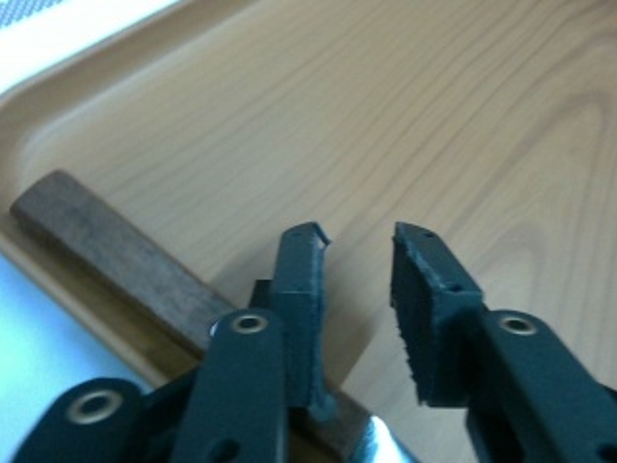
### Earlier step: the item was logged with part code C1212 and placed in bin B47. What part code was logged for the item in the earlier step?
C1212

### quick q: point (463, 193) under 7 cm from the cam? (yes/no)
no

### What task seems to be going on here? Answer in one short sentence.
The gripper seems to be reaching for an object with a dark wooden part.

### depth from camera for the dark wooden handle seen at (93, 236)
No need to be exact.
10 cm

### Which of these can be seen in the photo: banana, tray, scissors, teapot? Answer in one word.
Tray

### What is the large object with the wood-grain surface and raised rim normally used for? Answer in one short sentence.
It is normally used for holding or carrying things.

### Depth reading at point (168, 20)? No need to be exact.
14 cm

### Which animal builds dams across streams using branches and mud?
The beaver

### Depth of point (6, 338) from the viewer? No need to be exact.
10 cm

